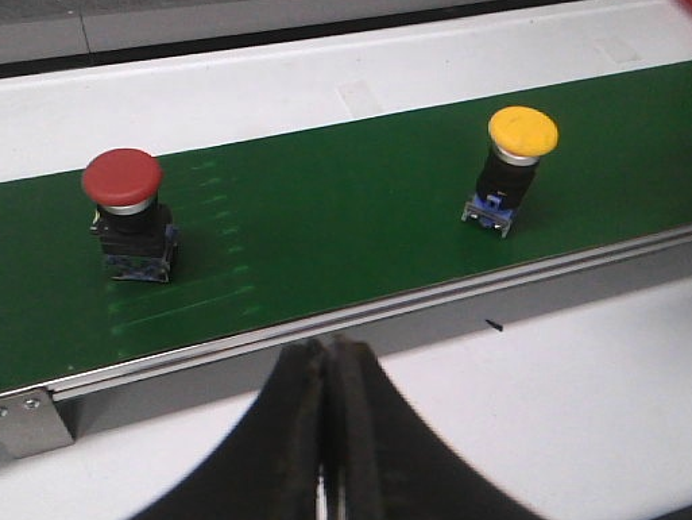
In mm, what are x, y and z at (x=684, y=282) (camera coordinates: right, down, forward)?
(245, 16, 492)

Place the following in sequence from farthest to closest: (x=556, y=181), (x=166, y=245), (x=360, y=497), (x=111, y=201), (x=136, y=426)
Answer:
1. (x=556, y=181)
2. (x=136, y=426)
3. (x=166, y=245)
4. (x=111, y=201)
5. (x=360, y=497)

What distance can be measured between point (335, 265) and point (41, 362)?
0.545ft

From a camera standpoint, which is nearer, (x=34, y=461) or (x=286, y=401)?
(x=286, y=401)

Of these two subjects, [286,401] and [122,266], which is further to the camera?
[122,266]

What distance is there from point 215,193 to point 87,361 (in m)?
0.132

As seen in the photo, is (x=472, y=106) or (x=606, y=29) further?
(x=606, y=29)

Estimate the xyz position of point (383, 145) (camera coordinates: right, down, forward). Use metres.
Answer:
(0.026, -0.079, 0.456)

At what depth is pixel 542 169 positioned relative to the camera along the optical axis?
450 mm

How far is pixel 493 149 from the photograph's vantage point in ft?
1.201

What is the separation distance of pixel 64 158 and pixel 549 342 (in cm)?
39.1

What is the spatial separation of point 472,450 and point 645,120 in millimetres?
271

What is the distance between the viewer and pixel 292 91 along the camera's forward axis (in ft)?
1.940

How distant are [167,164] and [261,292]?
120mm

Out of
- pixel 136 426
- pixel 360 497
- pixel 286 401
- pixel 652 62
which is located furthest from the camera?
pixel 652 62

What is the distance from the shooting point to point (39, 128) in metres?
0.536

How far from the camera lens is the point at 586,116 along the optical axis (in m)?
0.487

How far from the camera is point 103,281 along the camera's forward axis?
1.219 ft

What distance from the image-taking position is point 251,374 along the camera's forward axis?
42.2 cm

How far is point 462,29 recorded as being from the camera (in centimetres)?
66.9

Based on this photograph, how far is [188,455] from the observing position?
1.271 feet

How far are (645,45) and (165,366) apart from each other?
1.887 ft

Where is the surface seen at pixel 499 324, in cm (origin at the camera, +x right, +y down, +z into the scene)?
(10.5, 4.4, 45.7)
